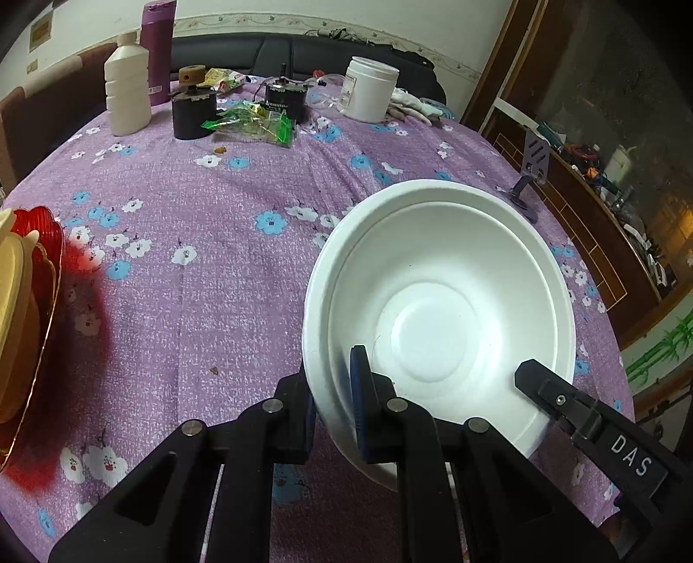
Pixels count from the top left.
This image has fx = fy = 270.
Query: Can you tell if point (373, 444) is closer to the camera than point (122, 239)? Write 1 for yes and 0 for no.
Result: 1
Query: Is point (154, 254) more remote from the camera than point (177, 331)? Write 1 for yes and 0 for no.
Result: 1
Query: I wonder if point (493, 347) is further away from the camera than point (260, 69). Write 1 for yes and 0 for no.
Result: 0
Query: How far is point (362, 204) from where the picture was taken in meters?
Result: The depth is 0.115 m.
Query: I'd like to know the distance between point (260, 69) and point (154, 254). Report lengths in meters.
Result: Just about 1.324 m.
